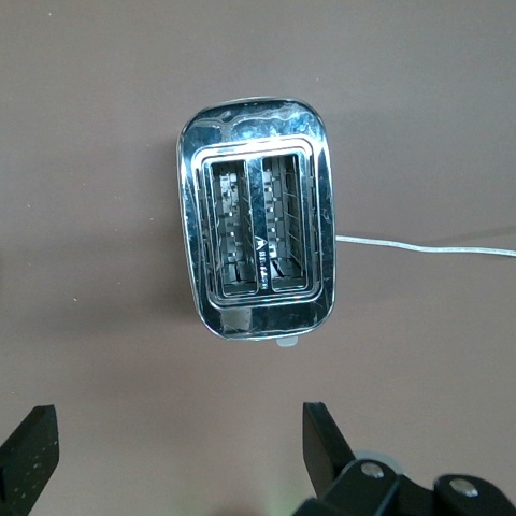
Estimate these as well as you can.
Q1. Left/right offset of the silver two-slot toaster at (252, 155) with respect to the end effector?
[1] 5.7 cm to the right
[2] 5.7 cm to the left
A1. 1

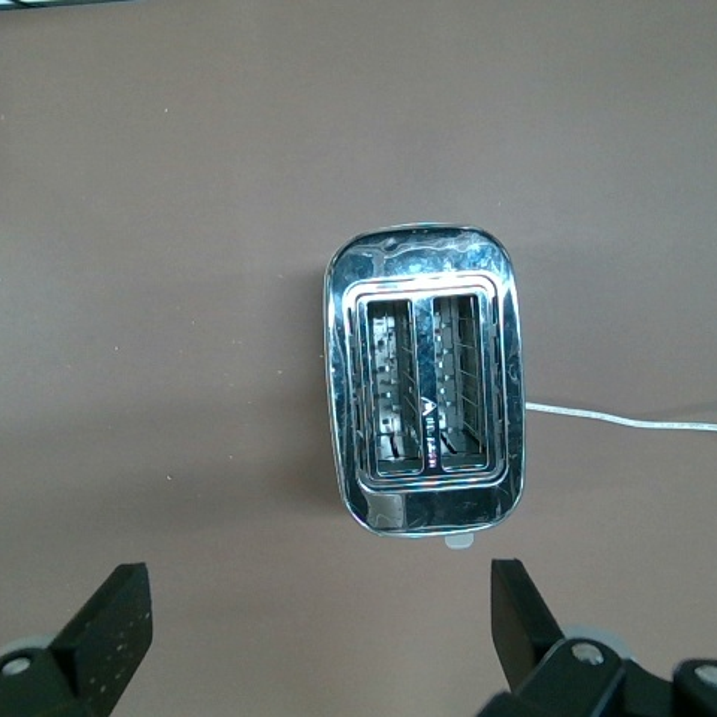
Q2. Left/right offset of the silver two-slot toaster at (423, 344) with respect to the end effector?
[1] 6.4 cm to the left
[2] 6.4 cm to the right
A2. 2

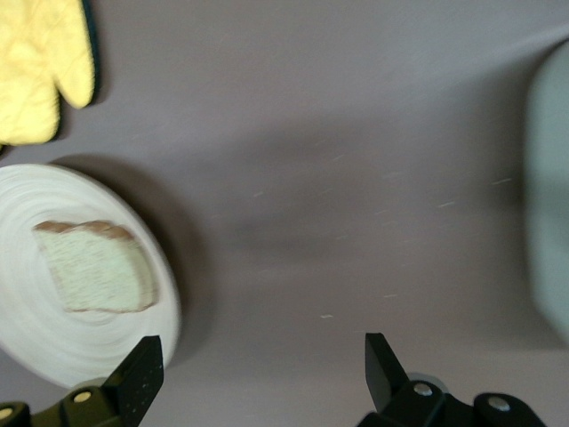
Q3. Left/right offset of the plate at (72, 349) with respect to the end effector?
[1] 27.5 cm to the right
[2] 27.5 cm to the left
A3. 2

